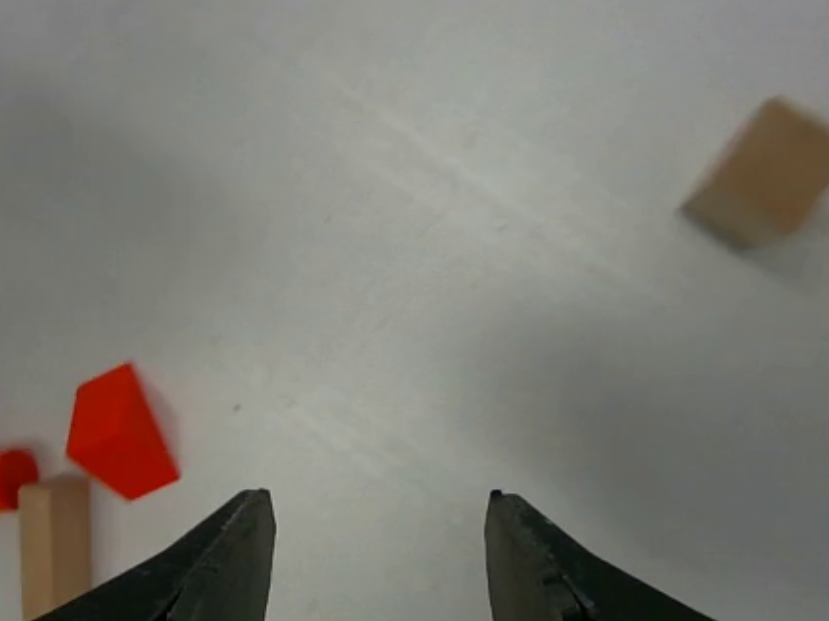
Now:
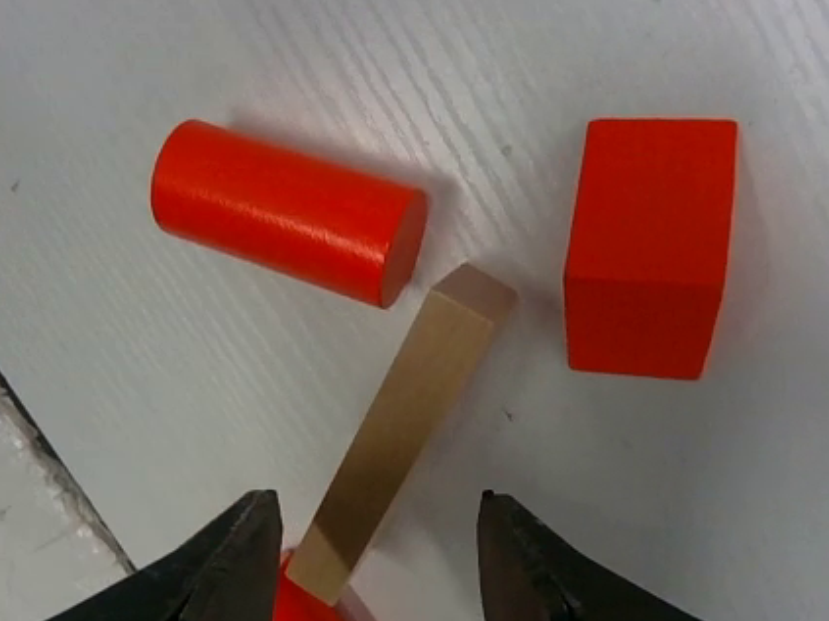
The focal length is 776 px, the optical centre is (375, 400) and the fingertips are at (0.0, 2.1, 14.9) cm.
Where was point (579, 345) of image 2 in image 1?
[118, 483]
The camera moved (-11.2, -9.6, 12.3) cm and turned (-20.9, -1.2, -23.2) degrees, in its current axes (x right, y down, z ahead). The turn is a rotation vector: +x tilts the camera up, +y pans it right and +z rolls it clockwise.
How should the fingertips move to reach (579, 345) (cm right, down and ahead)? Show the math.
Match in image 1: (118, 483)
Lens distortion: small
Corrected for the turn = (118, 483) rotated by (20.9, 1.2, 23.2) degrees = (169, 91)
Parallax in x = 169 - 579 = -410 px
Pixels from centre = 169 - 375 = -206 px
Depth = (focal length × move right - pixels from centre × move ahead) / parallax = (776 × (-11.2) - (-206) × 12.3) / (-410) = (-8691.2 - (-2533.8)) / (-410) = -6157.4 / (-410) = 15.0 cm
Right of the camera = (x - centre x) × depth / focal length = (579 - 375) × 15.0 / 776 = 3.9 cm
Down from the camera = (y - centre y) × depth / focal length = (345 - 400) × 15.0 / 776 = -1.1 cm
From the fingertips = (right, down, depth) - fingertips = (3.9, -1.1, 15.0) - (0.0, 2.1, 14.9) = (3.9, -3.2, 0.1) cm
Between the fingers? no
